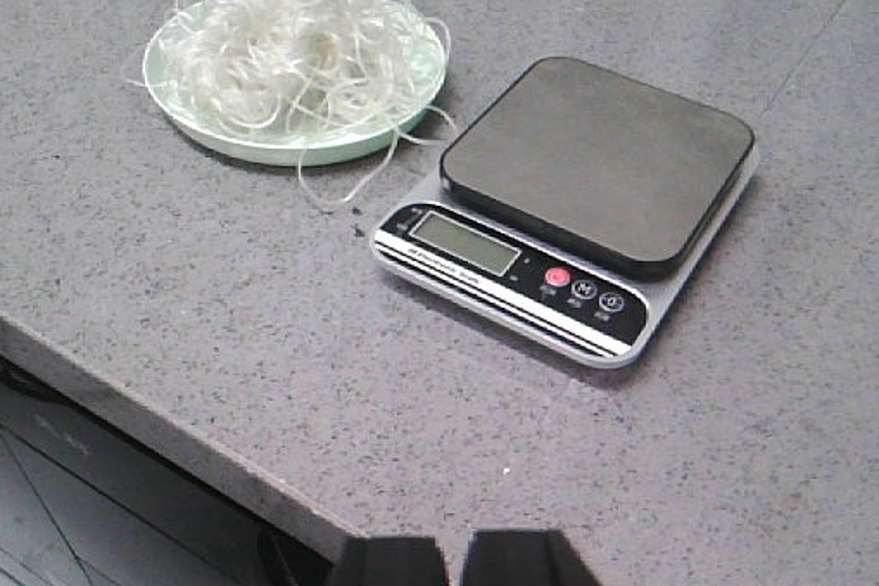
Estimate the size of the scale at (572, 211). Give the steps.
Real size ≈ 14.2 cm
Edges: (453, 141), (698, 259)
Size in pixels = √((698 - 453)² + (259 - 141)²) = 272 px
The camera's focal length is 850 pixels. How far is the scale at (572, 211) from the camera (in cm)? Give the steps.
Depth = focal length × real size / size in pixels = 850 × 14.2 / 272 = 44.4 cm
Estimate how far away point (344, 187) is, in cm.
48.6
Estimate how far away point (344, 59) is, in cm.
48.5
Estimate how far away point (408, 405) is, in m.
0.39
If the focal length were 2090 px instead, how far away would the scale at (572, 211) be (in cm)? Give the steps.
Depth = focal length × real size / size in pixels = 2090 × 14.2 / 272 = 109.1 cm
